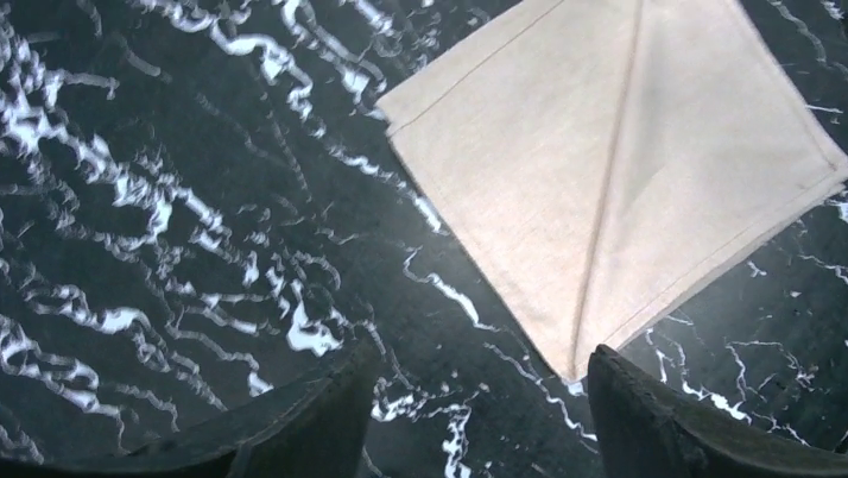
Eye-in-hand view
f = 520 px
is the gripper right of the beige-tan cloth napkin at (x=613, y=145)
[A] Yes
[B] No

B

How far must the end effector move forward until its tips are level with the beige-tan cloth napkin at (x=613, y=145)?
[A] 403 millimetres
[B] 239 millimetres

B

